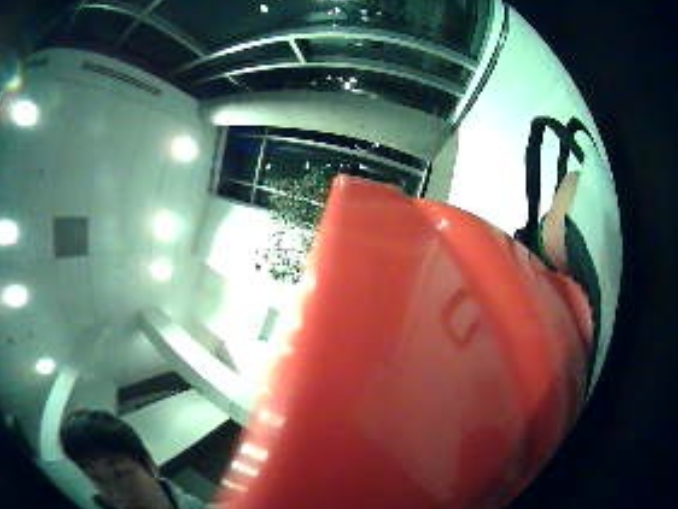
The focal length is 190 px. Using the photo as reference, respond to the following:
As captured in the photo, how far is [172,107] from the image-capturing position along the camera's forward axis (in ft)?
5.758

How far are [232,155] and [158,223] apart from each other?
2.123 m

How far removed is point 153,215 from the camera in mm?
2164

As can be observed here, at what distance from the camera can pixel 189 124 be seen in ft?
7.240

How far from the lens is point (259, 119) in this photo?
2229 millimetres

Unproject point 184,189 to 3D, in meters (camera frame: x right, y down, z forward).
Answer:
(-2.829, -1.255, 2.616)

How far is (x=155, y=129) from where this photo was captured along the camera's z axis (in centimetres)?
166.2

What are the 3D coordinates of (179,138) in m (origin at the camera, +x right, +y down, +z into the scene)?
(-2.687, -2.097, 2.154)

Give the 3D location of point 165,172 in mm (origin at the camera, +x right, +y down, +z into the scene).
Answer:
(-2893, -1449, 2139)

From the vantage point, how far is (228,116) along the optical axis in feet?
7.455

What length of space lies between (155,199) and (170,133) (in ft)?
3.900

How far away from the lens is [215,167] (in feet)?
10.022

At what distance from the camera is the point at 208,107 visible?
225.8 cm

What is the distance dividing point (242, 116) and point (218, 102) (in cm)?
75.7

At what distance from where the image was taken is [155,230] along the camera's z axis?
7.465ft
